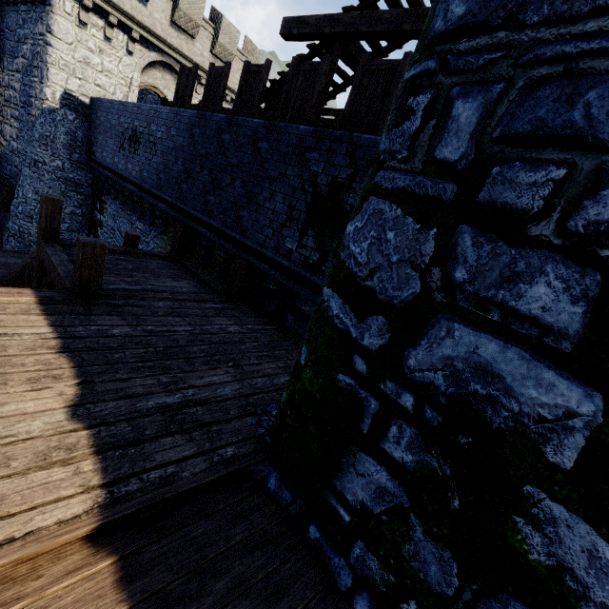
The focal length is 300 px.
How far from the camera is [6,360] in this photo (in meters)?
3.27

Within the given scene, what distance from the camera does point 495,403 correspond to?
6.05 ft

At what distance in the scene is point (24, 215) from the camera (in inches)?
552

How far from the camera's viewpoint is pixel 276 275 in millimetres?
6391

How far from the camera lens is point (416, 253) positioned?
2.23 m

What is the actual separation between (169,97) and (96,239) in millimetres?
16954

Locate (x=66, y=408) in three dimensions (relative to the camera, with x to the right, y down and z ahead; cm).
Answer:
(-233, 102, 297)

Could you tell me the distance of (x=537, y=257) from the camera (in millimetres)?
1727

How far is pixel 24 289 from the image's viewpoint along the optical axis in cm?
457

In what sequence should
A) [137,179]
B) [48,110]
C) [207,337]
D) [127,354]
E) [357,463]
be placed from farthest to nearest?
1. [48,110]
2. [137,179]
3. [207,337]
4. [127,354]
5. [357,463]

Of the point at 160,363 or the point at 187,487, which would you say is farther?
the point at 160,363

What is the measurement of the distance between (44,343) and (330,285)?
140 inches

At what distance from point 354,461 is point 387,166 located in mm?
2426

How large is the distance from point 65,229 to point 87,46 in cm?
818

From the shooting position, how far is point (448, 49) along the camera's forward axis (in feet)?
6.95

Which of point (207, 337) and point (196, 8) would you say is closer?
point (207, 337)

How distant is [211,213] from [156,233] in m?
4.31

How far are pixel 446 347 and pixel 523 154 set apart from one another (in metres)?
1.25

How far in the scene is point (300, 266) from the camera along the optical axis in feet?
19.2

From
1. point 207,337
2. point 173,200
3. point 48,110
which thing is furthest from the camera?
point 48,110

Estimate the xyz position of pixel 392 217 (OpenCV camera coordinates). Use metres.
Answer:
(0.69, -0.68, 2.38)

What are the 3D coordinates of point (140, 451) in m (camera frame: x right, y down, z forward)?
(-1.52, 1.36, 2.82)

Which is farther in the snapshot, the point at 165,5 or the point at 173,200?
the point at 165,5
